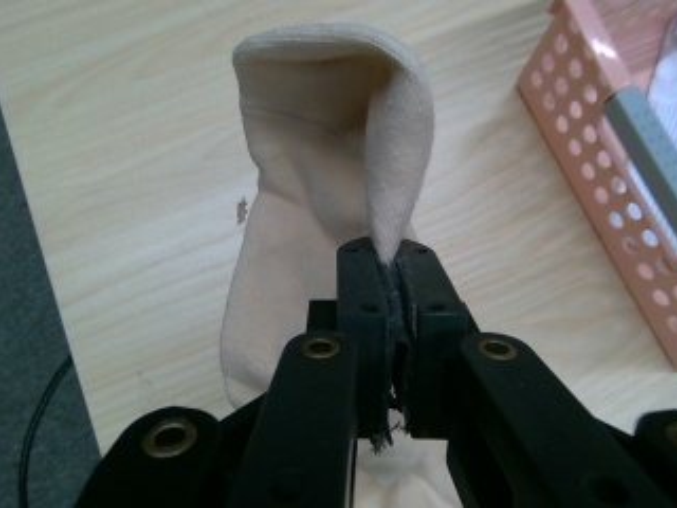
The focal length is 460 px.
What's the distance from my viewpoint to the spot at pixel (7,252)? 87.6 centimetres
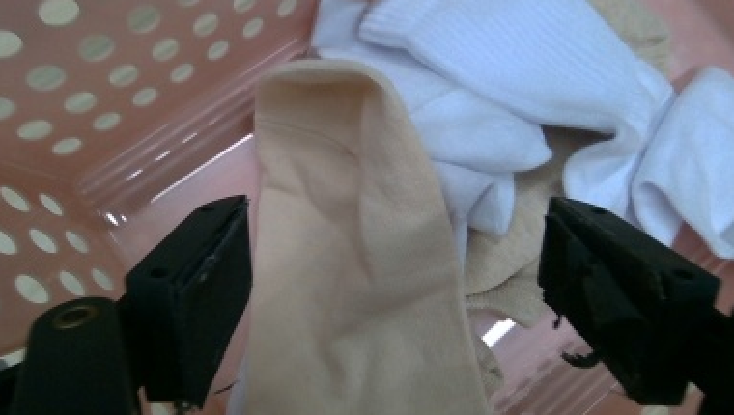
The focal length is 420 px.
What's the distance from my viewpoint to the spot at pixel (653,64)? 18.2 centimetres
